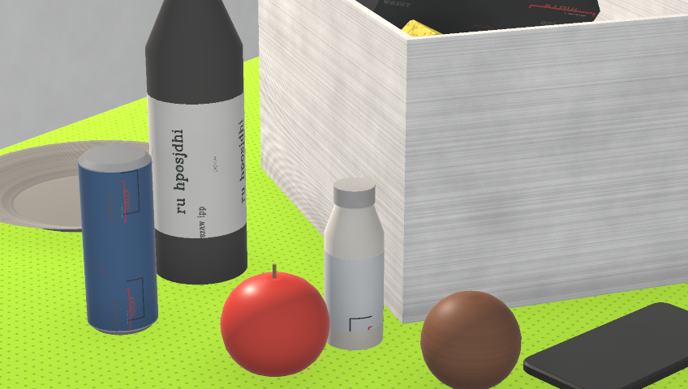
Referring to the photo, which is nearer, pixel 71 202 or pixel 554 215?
pixel 554 215

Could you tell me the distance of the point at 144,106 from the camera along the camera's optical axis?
66.99 inches

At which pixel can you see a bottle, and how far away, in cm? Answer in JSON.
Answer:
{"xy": [354, 267], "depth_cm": 110.9}

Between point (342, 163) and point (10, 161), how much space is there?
1.227ft

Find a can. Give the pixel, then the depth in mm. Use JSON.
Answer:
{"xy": [118, 238], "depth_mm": 1124}

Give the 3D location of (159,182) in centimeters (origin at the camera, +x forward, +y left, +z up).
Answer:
(122.6, 14.5, 0.9)

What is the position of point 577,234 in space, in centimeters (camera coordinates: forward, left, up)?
(119.9, -17.9, -3.1)

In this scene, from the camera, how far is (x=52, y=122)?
1.700 meters

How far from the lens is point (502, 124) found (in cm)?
114.6

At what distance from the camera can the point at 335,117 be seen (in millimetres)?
1273

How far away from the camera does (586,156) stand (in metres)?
1.179

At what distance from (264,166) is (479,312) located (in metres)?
0.501

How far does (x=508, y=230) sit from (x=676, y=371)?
168 mm

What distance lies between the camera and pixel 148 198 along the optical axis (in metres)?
1.130

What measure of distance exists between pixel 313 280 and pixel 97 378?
0.747 ft

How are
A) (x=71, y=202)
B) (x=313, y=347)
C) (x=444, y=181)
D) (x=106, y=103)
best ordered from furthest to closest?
(x=106, y=103), (x=71, y=202), (x=444, y=181), (x=313, y=347)

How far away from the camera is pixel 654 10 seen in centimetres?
126.8

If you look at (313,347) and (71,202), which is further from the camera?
(71,202)

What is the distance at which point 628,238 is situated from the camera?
47.88 inches
